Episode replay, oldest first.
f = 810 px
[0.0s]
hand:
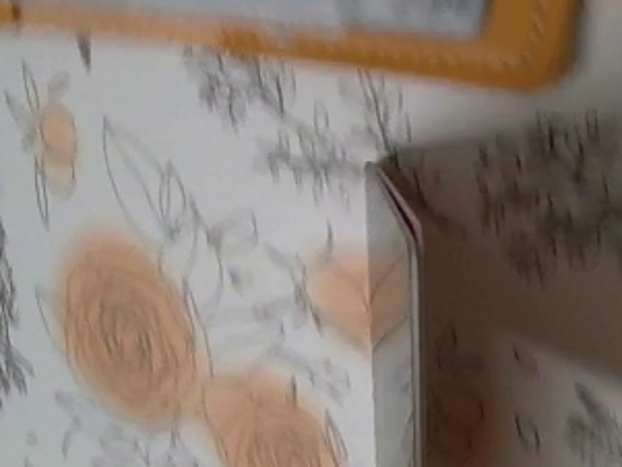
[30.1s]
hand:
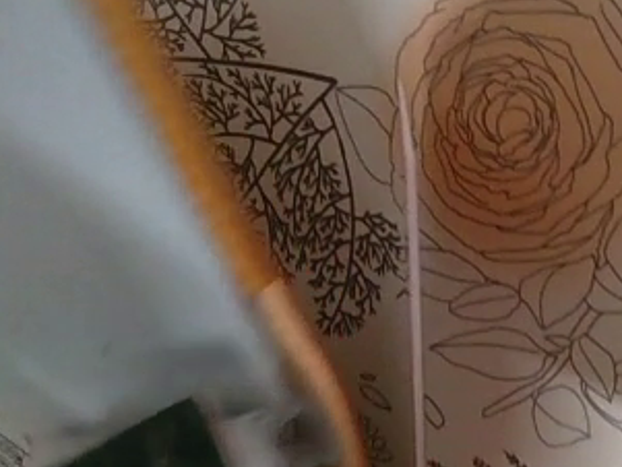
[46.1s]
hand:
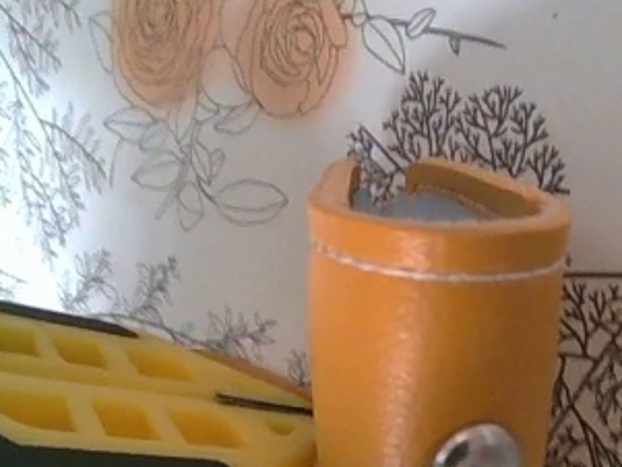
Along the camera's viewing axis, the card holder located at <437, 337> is 0.053 m out.
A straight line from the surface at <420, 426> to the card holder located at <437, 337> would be 0.007 m long.
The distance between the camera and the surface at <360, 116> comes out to 0.136 m.
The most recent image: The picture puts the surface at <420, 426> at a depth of 0.054 m.
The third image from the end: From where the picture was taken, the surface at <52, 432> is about 0.193 m away.
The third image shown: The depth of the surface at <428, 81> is 0.126 m.
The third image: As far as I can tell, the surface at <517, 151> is 0.114 m from the camera.
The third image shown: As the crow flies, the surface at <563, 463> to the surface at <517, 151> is 0.045 m.
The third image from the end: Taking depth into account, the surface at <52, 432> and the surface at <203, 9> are 0.108 m apart.
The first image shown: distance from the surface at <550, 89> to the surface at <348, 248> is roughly 0.043 m
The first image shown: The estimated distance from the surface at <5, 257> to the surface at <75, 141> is 0.038 m.
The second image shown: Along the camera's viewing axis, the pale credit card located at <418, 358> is 0.121 m out.
